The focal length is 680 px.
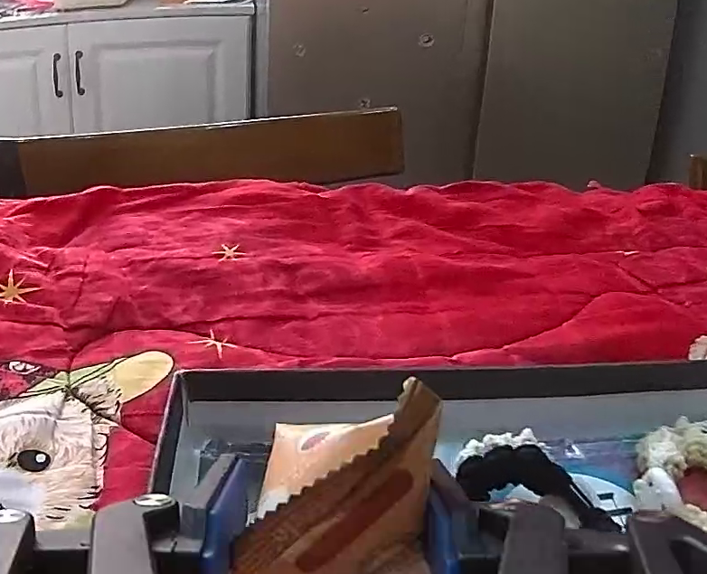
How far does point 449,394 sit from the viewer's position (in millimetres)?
267

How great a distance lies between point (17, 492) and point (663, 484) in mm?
250

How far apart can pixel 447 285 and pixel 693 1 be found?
1.363 m

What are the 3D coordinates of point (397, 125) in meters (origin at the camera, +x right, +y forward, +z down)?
(0.047, 0.697, -0.171)

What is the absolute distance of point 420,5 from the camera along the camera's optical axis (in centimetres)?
124.3

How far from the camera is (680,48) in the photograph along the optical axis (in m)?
1.398

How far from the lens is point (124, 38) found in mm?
1495

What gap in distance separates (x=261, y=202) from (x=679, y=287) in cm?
29.7

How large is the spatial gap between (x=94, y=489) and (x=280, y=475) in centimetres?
14.9

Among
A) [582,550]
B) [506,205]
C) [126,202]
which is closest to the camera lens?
[582,550]

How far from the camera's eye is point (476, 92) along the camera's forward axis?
4.415 feet

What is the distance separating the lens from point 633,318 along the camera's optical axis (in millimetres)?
383

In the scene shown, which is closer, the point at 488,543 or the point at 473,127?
the point at 488,543

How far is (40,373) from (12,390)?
0.017 metres

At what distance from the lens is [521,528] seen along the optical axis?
3.72 inches

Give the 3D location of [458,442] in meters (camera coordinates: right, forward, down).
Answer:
(0.044, 0.270, 0.064)

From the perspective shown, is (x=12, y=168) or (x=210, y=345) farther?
(x=12, y=168)

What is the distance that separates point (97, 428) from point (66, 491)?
0.135ft

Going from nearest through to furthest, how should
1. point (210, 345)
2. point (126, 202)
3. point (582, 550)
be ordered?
point (582, 550)
point (210, 345)
point (126, 202)

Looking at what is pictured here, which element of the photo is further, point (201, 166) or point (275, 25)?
point (275, 25)

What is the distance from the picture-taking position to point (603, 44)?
4.377 feet

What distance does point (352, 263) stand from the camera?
1.328 ft

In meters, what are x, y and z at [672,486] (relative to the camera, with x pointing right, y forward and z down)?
(0.121, 0.226, 0.074)
